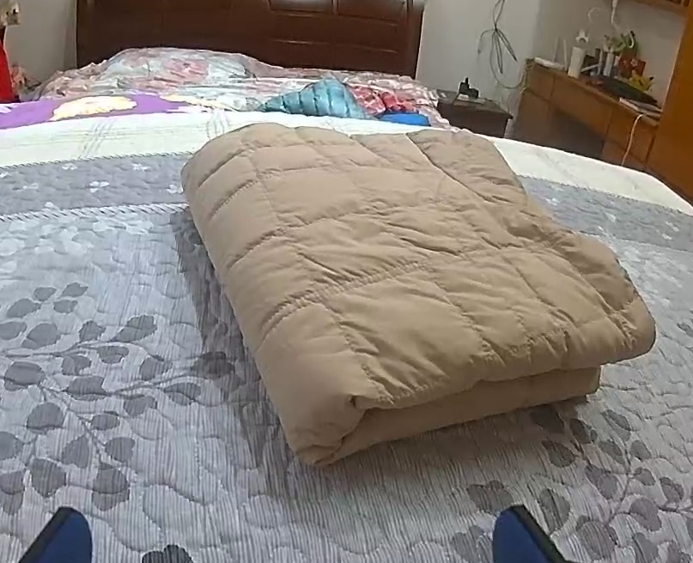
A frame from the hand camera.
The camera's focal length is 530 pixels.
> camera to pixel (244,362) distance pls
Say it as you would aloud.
Twelve inches.
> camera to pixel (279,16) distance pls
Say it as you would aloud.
Ninety-nine inches.
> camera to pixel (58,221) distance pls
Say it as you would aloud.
Seventeen inches.
